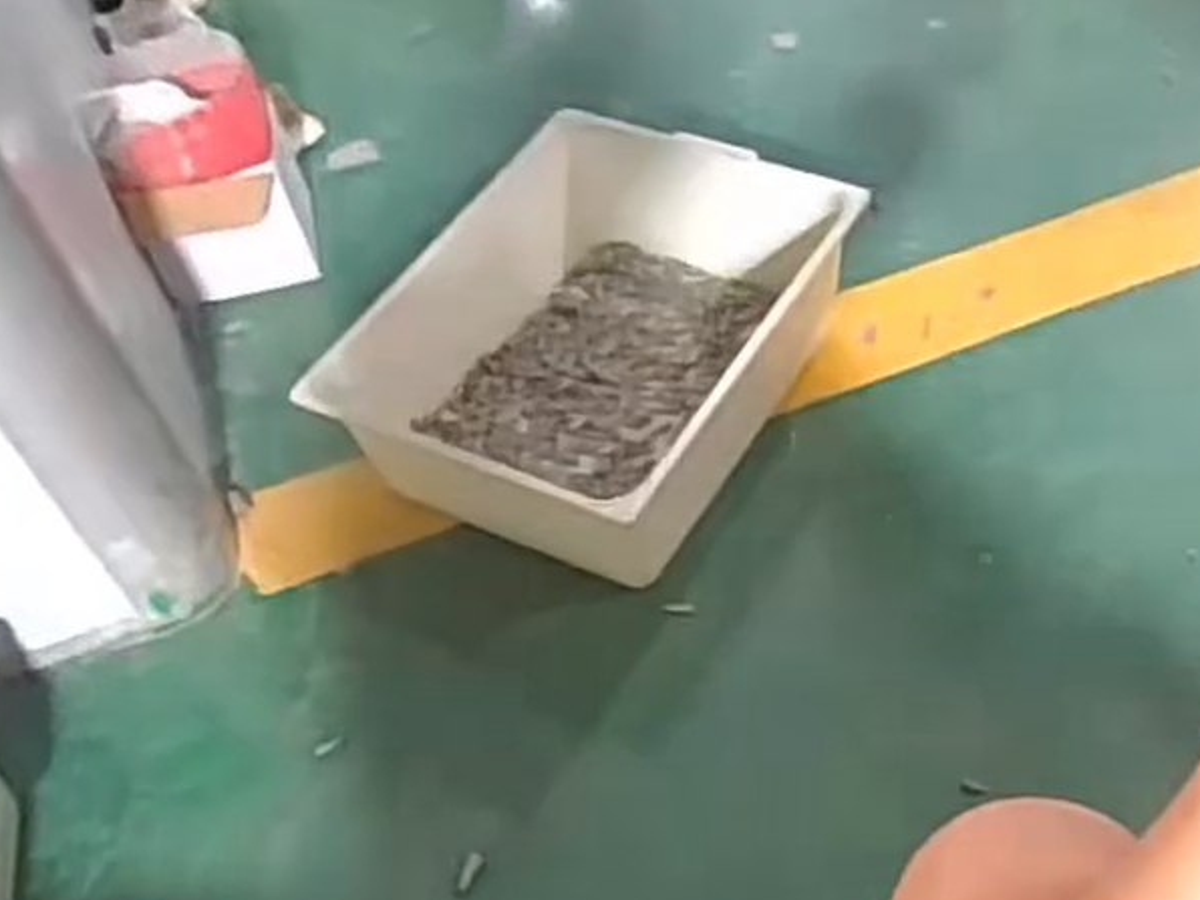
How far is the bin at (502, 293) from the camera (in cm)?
111.2
